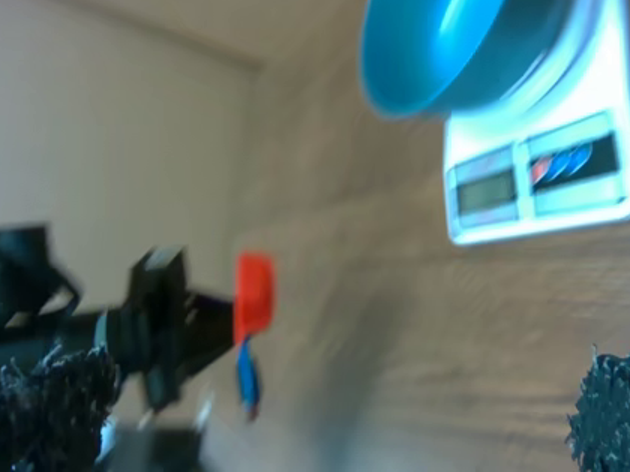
Fingertips to the white scale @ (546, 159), what's the distance? Answer in centimeters. Number only.
=> 25.5
